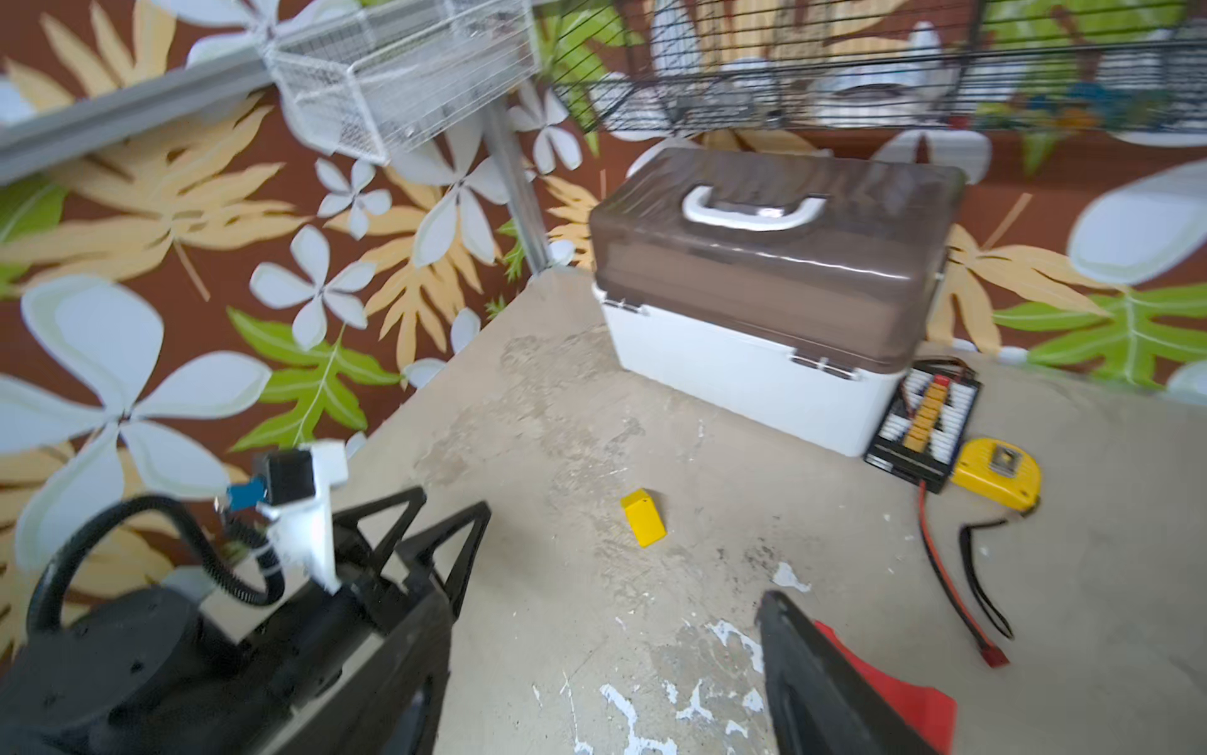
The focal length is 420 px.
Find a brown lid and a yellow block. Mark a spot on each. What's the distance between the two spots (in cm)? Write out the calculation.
Brown lid: at (827, 281), depth ~ 33.0 cm
Yellow block: at (639, 504), depth ~ 43.1 cm
Difference in the image plane ~ 23.6 cm
Depth difference = 43.1 - 33.0 = 10.1 cm
Straight-line distance = sqrt(difference in the image plane**2 + depth difference**2) = sqrt(23.6**2 + 10.1**2) = 25.7 cm
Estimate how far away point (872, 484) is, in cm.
42.2
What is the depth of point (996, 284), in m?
0.466
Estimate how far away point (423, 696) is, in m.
0.085
